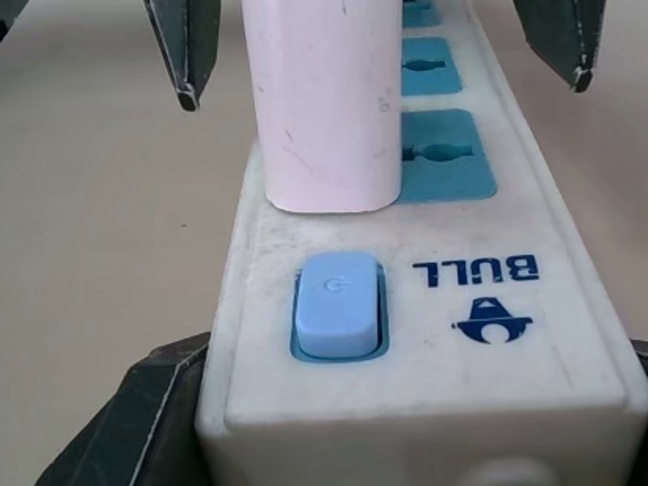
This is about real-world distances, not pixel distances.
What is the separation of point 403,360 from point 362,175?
0.033 meters

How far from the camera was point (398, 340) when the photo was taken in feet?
0.256

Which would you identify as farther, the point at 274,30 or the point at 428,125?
the point at 428,125

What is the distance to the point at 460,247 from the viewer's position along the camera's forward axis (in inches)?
3.57

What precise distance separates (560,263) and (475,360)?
2.3 cm

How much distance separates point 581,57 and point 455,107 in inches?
1.04

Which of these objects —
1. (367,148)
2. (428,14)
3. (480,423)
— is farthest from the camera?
(428,14)

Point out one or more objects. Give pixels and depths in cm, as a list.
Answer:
- blue switch (335,304): 7.9 cm
- strip (416,340): 7.8 cm

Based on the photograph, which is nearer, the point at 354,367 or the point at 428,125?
the point at 354,367

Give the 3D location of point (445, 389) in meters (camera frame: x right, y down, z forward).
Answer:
(0.014, 0.017, 0.071)

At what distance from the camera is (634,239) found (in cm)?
14.8

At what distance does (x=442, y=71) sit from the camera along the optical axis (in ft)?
0.459

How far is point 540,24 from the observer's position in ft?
0.451

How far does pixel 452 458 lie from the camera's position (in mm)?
73

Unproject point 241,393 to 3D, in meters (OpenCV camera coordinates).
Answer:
(-0.010, 0.018, 0.073)

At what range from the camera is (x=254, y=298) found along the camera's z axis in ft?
0.284

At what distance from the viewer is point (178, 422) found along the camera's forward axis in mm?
70
